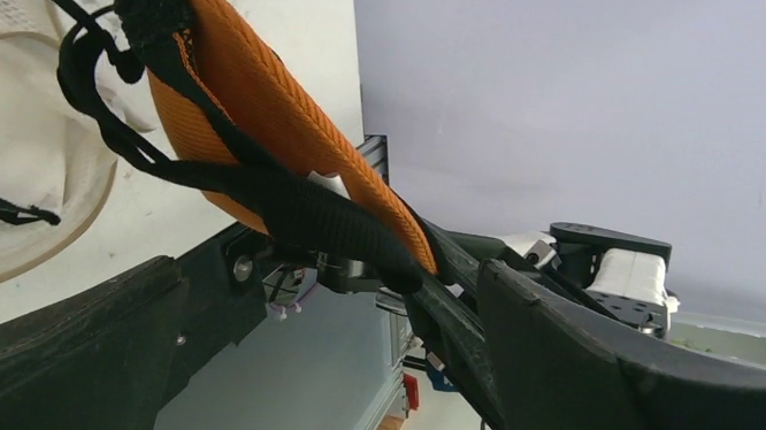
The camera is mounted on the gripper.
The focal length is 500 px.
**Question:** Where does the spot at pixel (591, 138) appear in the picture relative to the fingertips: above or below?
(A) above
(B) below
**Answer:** A

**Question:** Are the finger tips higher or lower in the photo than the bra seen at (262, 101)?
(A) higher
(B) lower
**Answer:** B

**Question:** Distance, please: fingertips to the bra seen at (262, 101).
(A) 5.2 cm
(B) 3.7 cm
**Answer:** A

